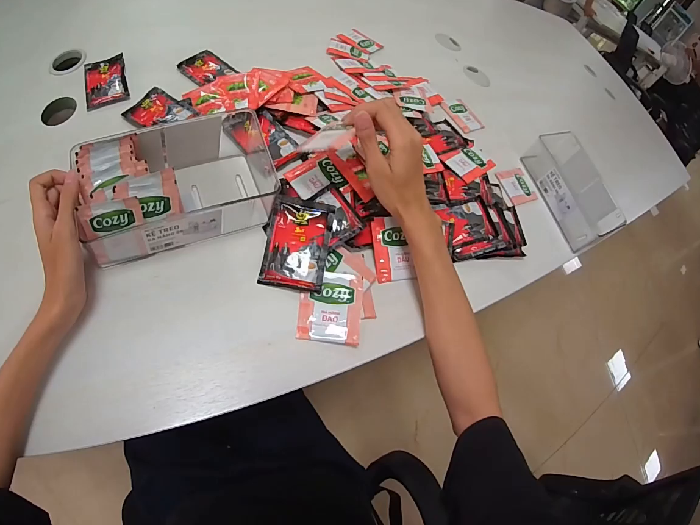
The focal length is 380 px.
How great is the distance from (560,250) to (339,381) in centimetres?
74.2

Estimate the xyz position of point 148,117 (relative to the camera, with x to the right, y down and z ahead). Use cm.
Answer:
(-26.0, -18.0, 40.3)

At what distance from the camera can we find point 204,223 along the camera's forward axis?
0.348 meters

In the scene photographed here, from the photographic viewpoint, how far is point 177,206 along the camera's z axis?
33.8 centimetres

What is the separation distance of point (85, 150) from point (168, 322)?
19.4cm

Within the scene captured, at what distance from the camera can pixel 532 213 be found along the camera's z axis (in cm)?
56.5

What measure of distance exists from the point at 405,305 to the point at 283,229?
0.529ft

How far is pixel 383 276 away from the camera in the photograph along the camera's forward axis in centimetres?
43.7

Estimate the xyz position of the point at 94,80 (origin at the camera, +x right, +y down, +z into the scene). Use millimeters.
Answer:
(-374, -252, 402)

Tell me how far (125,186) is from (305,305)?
0.711 feet

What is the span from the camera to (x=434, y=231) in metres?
0.403

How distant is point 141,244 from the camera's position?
0.326 meters

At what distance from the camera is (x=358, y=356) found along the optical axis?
1.266ft

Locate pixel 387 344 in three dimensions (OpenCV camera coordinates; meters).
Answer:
(0.041, 0.089, 0.402)

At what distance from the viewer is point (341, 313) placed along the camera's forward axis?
0.388 meters

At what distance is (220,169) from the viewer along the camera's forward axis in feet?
1.382
